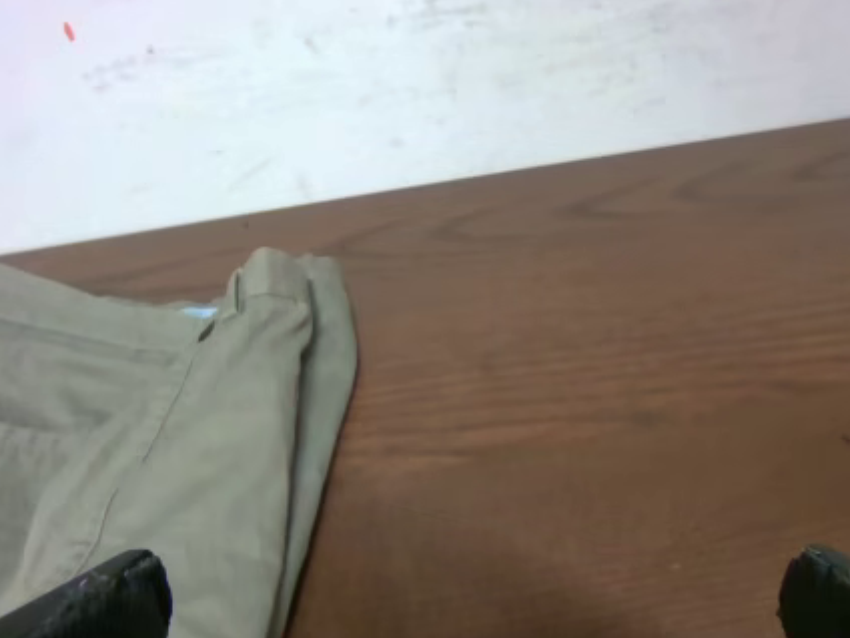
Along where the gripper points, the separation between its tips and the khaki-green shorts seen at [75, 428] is 0.207 metres.
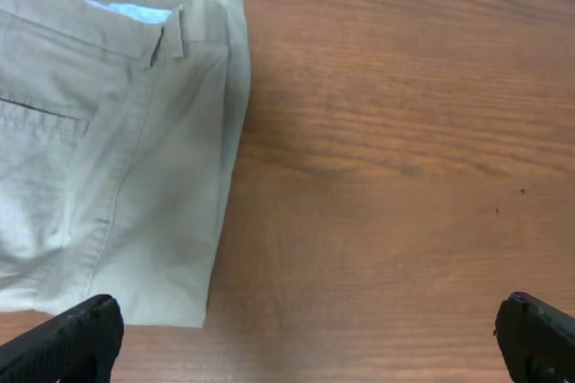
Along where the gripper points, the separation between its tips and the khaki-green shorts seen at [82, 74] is 0.247 metres.
